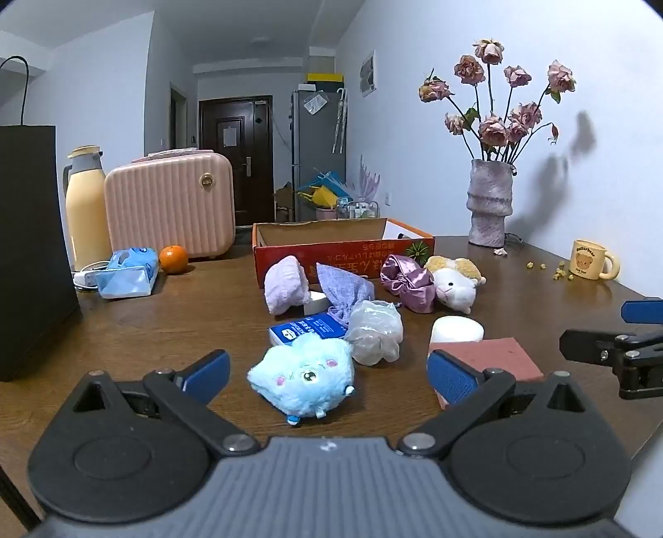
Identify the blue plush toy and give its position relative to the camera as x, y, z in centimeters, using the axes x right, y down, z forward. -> (-2.0, 8.3, 24.2)
